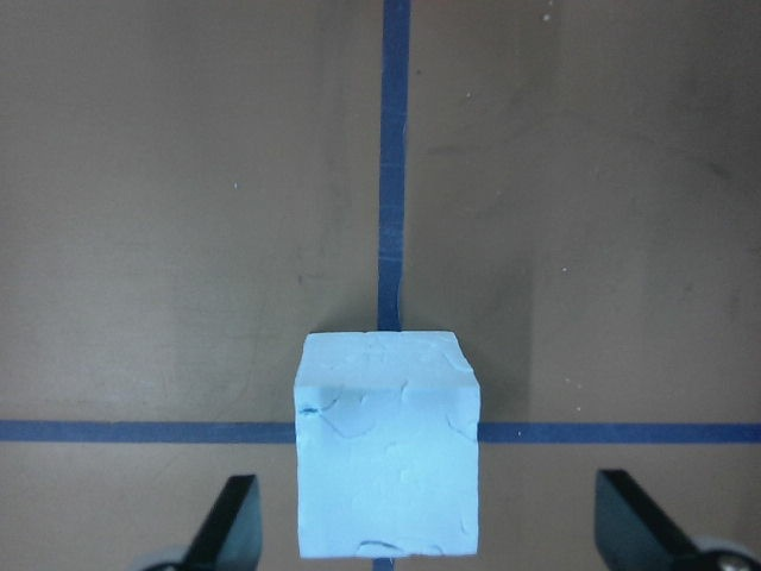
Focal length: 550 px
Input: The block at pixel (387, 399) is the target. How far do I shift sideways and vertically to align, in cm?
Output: left by 1.1 cm, up by 2.1 cm
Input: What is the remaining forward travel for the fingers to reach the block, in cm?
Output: roughly 1.5 cm
